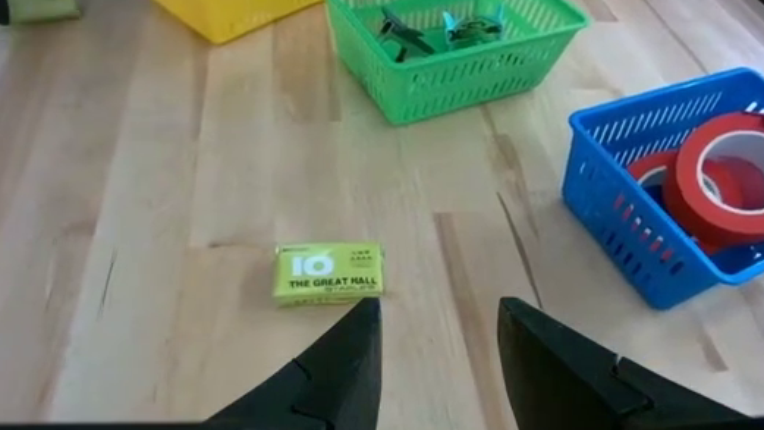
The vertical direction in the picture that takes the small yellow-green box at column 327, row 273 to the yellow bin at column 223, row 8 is up.
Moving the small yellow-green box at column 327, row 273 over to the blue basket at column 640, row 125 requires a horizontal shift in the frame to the right.
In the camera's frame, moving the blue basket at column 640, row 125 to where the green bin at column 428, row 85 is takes 12.6 cm to the left, 2.7 cm up and 1.1 cm forward.
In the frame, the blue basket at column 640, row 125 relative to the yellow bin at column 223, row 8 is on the right.
